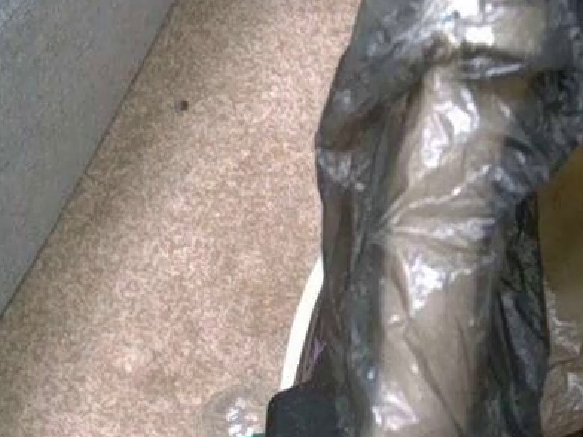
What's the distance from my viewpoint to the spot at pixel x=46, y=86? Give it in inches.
20.0 inches from the camera.
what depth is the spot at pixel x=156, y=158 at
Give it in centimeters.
61.9 centimeters.
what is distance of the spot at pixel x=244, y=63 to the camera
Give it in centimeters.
The spot at pixel x=244, y=63 sits about 69.7 centimeters away.
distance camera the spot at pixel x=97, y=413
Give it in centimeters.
The depth is 49.3 centimeters.
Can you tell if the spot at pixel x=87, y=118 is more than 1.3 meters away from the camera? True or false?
false
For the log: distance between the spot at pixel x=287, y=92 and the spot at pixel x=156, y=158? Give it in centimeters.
They're about 13.6 centimeters apart.
